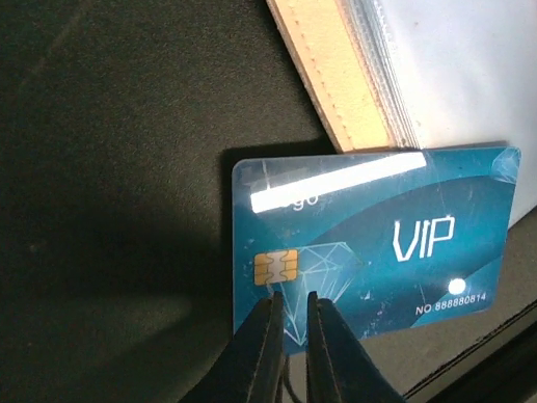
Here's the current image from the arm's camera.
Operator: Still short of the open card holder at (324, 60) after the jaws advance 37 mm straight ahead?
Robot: no
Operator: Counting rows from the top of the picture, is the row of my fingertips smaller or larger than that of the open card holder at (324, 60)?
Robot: larger
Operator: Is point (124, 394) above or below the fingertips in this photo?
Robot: below
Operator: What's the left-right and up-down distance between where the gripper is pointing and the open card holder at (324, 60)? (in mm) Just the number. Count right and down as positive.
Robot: (+6, -56)
